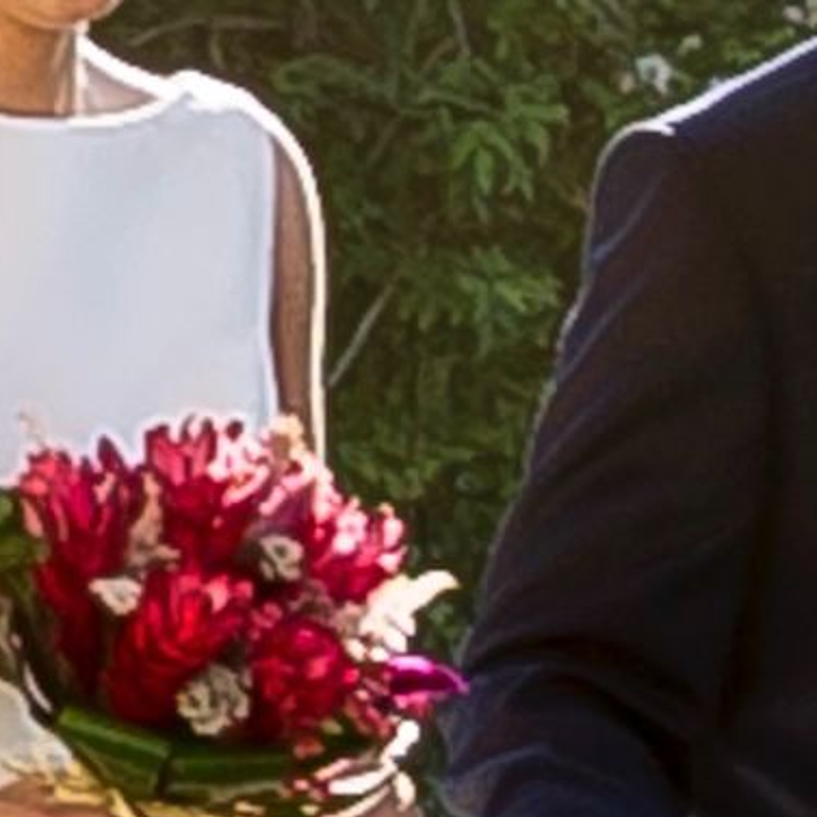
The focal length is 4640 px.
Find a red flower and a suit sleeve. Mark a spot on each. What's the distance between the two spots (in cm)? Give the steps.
Red flower: at (79, 540), depth ≈ 263.4 cm
Suit sleeve: at (616, 588), depth ≈ 270.3 cm
Offset in the image plane ≈ 31.3 cm
Depth offset = 270.3 - 263.4 = 6.9 cm
Straight-line distance = sqrt(offset in the image plane^2 + depth offset^2) = sqrt(31.3^2 + 6.9^2) = 32.1 cm
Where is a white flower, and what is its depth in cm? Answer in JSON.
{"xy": [399, 610], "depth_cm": 267.3}
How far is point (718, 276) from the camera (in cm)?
268.0
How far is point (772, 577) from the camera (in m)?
2.680
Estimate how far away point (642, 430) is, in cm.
269.6
